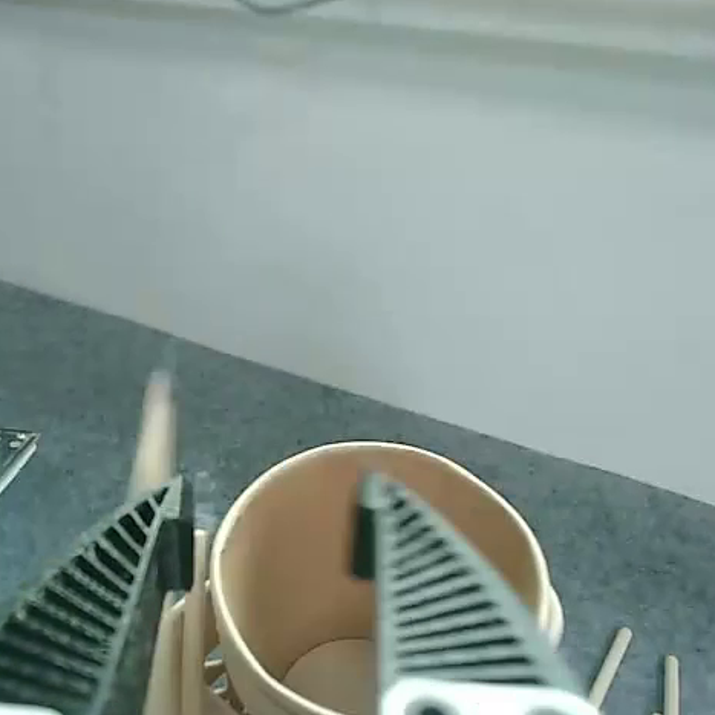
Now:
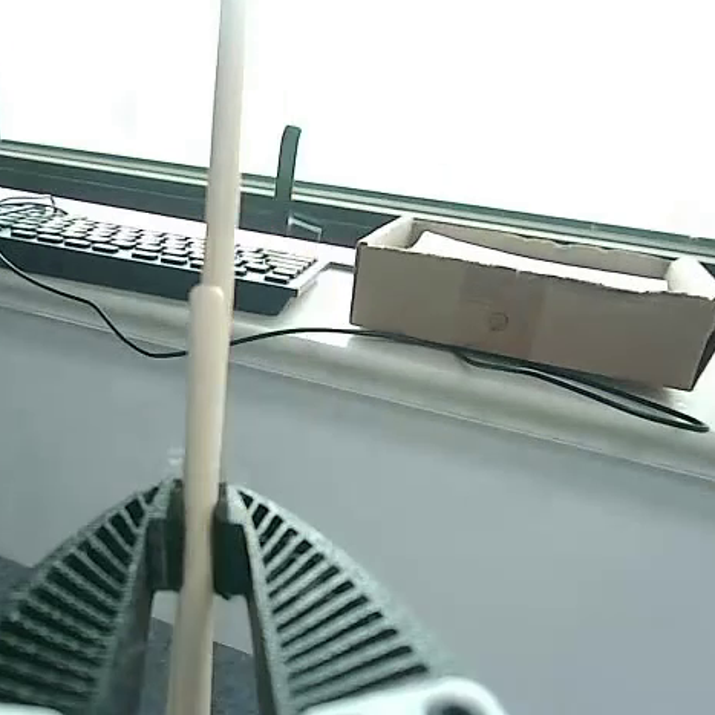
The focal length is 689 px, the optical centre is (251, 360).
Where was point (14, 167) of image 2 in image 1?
out of view
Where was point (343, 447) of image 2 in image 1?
[510, 143]
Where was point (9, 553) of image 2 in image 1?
[121, 312]
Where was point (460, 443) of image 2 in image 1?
[676, 115]
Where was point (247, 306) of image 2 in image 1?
out of view
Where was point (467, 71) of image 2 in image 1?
out of view
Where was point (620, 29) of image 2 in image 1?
out of view
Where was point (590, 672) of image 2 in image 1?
out of view
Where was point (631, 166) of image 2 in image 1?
out of view
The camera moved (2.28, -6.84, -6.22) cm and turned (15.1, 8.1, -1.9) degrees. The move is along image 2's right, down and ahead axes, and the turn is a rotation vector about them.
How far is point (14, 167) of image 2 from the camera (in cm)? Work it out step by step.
Match in image 1: out of view, so can't triangulate
Depth ≈ 82.0 cm
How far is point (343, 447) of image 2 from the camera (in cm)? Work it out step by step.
Match in image 1: (510, 143)
Lens distortion: small
Without the rotation = (510, 143) rotated by (-15.1, -8.1, 1.9) degrees = (398, 343)
Parallax in y = 343 - 447 = -104 px
Pixels from centre = 343 - 360 = -17 px
Depth = (focal length × move down - pixels from centre × move ahead) / parallax = (689 × (-6.84) - (-17) × (-6.22)) / (-104) = (-4712.76 - 105.74) / (-104) = -4818.5 / (-104) = 46.3 cm
